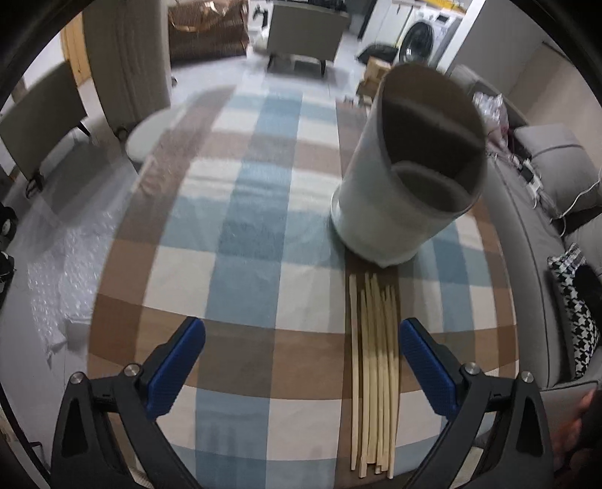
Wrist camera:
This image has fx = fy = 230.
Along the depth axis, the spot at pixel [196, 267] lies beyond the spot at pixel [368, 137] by 4.5 centimetres.
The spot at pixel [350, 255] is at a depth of 22.4 centimetres.
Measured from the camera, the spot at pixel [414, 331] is 9.2 centimetres away.
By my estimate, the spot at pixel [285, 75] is 108.6 centimetres from the camera.
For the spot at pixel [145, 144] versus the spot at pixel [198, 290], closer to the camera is the spot at pixel [198, 290].
